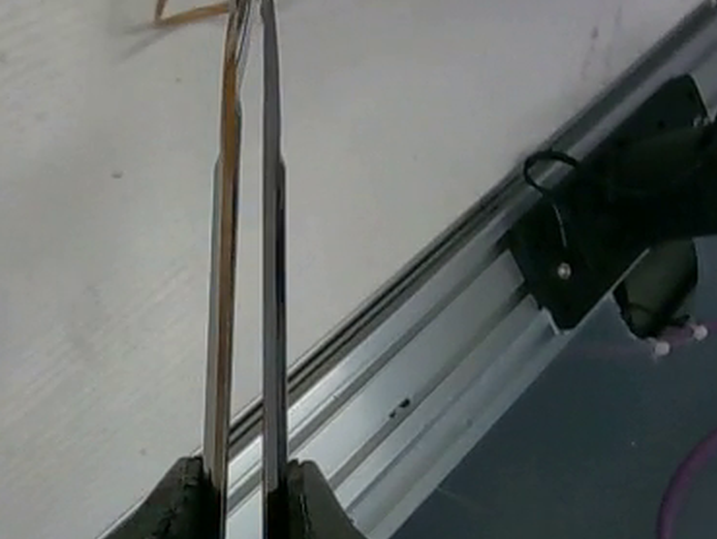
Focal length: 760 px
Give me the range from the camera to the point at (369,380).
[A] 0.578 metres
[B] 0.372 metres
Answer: [B]
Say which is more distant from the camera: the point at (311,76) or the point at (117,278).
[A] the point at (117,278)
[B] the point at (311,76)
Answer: [B]
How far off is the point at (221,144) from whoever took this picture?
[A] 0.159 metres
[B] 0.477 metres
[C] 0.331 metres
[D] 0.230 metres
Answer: [C]
